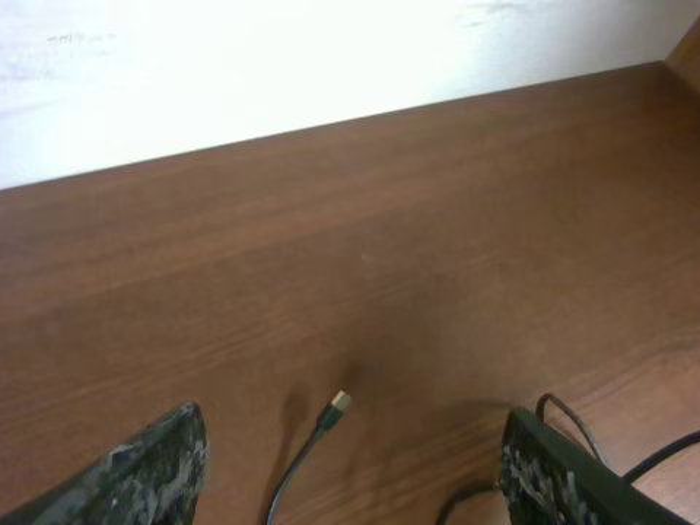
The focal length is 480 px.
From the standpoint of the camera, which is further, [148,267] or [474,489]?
[148,267]

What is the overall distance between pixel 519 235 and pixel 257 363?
32.7cm

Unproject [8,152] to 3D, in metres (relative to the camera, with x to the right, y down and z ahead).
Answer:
(-0.316, -0.102, 0.443)

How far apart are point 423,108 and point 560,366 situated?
378 millimetres

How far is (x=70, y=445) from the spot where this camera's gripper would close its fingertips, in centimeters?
35.1

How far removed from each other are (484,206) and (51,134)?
45.6 cm

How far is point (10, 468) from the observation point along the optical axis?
343 mm

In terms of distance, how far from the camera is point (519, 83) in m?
0.702

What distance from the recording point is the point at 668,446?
42.4 cm

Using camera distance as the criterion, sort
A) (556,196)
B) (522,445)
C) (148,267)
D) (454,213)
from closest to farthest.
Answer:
(522,445), (148,267), (454,213), (556,196)

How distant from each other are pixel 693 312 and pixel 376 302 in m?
0.363

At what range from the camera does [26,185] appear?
0.477m

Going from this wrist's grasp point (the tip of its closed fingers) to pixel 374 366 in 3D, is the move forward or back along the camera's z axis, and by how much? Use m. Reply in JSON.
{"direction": "forward", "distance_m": 0.332}

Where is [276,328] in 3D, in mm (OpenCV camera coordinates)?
(-66, 60, 433)

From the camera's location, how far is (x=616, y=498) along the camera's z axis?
60 millimetres

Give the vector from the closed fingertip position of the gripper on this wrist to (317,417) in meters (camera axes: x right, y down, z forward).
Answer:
(-0.028, 0.095, 0.298)

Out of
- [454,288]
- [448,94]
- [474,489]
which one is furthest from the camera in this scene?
[448,94]

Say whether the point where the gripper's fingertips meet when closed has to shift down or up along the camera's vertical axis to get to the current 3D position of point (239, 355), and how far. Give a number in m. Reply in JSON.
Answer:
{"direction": "down", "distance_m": 0.047}

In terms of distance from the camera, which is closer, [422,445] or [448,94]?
[422,445]

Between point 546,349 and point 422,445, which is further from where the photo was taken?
point 546,349

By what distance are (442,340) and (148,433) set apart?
39.5cm

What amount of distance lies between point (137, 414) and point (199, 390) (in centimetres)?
4.8

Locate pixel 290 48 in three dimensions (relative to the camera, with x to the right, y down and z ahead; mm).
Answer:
(-60, -218, 485)

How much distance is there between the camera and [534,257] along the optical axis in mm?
526

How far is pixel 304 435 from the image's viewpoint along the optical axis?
1.264 feet

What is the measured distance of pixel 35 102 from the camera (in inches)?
16.44

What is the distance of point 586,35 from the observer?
675mm
